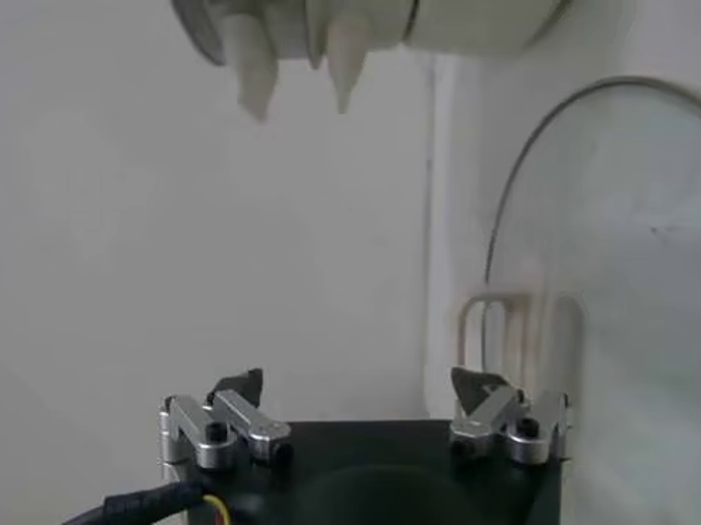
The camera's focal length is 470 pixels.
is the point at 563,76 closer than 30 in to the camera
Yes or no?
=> Yes.
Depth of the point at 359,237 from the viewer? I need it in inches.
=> Depth: 25.6 in.
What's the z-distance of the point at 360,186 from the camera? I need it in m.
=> Close to 0.641 m.
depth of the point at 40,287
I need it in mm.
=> 639 mm.
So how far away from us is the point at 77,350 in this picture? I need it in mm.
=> The camera is 655 mm from the point at 77,350.
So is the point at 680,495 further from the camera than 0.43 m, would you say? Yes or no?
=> No.
